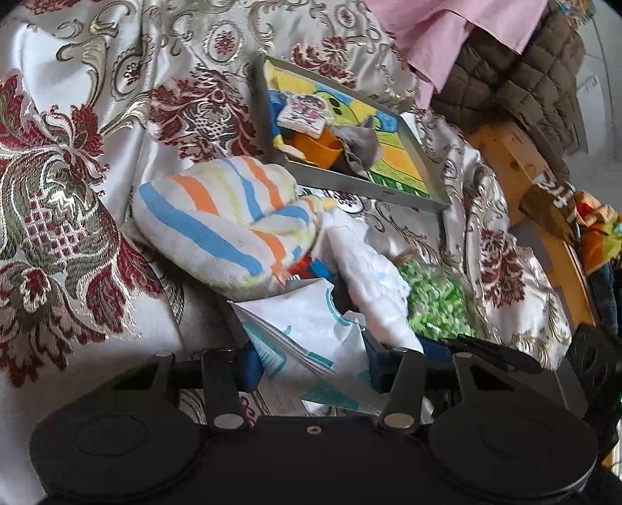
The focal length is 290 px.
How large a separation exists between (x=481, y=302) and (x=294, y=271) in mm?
368

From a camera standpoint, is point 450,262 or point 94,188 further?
point 450,262

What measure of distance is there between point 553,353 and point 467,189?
406 mm

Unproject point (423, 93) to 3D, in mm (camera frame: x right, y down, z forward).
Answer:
(298, -479, 655)

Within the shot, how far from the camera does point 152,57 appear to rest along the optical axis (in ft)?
0.541

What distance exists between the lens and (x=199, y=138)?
0.832 ft

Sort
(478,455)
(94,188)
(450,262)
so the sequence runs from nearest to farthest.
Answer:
1. (478,455)
2. (94,188)
3. (450,262)

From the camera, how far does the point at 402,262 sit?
32.7cm

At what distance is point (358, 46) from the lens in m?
0.466

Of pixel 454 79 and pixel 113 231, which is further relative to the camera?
pixel 454 79

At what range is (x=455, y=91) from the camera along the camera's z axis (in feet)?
2.170

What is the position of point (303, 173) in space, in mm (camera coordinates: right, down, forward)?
(-12, -108, 321)

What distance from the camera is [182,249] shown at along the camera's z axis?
0.479ft

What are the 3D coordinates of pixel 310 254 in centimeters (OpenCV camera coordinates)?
(-0.3, -1.0, 20.4)

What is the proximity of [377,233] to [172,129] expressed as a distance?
275mm

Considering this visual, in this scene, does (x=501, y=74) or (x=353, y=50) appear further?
(x=501, y=74)

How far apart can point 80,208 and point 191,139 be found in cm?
16.2

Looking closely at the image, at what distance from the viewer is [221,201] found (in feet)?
0.562

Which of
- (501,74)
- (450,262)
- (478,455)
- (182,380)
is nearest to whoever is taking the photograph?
(478,455)

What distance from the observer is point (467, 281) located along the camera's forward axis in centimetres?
42.8

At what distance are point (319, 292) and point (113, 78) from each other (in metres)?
0.234

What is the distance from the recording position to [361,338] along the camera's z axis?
5.40 inches

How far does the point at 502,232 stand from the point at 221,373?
0.608 m
